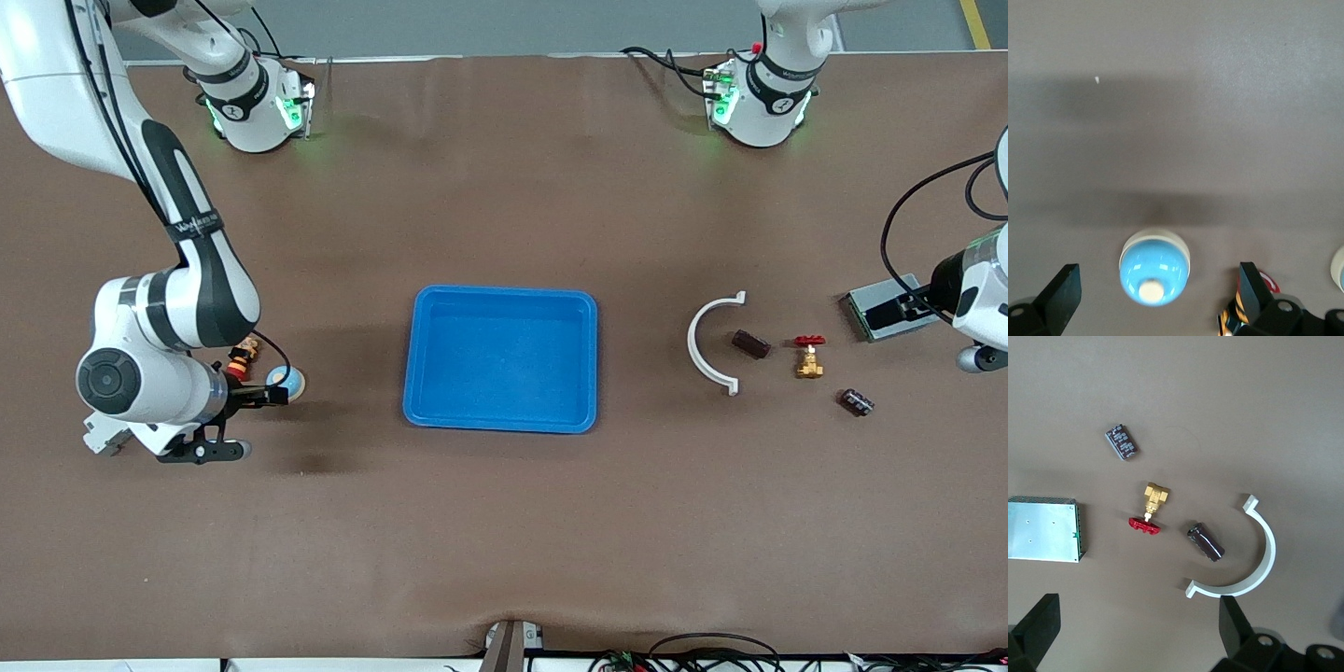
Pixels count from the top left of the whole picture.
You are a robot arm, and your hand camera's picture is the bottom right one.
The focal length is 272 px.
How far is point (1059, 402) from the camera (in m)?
0.41
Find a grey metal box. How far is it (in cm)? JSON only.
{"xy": [1038, 529], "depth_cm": 42.6}
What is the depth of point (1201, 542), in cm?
42.4
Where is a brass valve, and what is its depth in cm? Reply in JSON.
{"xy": [1152, 504], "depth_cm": 41.4}
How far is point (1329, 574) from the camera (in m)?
0.45
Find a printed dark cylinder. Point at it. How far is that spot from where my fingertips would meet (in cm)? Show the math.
Where the fingertips would meet: pixel (1139, 609), depth ≈ 16.4 cm
Printed dark cylinder: pixel (1121, 442), depth ≈ 38.9 cm
Forward = object depth - fingertip depth = 38.9 - 16.4 = 22.5 cm
Right of the fingertips ≈ -4.1 cm
Down from the fingertips ≈ -15.5 cm
Straight-line distance = sqrt(forward^2 + right^2 + down^2) = sqrt(22.5^2 + (-4.1)^2 + (-15.5)^2) = 27.6 cm
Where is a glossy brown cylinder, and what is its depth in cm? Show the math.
Location: (1204, 541)
Edge pixels: (1193, 526), (1219, 559)
Size in pixels = sqrt((1219 - 1193)^2 + (559 - 526)^2) = 42 px
True size ≈ 6.6 cm
Distance = focal length * true size / size in pixels = 272 * 6.6 / 42 = 42.7 cm
